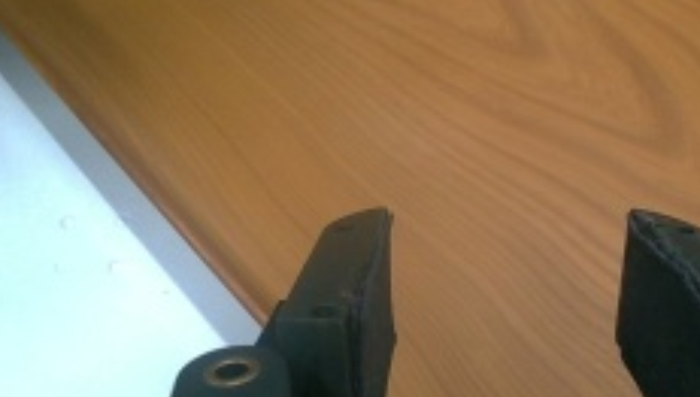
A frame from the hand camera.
In this picture, how far from the camera is the point at (74, 162) (mm)? Reply in plain English. -> It's roughly 212 mm from the lens.
Is the point at (483, 140) nearer than 96 mm to the camera or not? Return a boolean. -> False
What's the as-the-crow-flies distance from the point at (659, 40) to the point at (95, 216) (mm)? Reply in plain English. -> I'd say 187 mm.
Quick one: depth of the point at (328, 98) (mm)? Reply in plain English. -> Estimated at 215 mm.
Tell me how far into the scene the point at (659, 40) sits, measured from the camera. Use mm. Reply in plain English. -> It's roughly 215 mm from the lens.
How far is the point at (95, 216) from where the picture was taken (mm)? Reply in plain English. -> 199 mm.
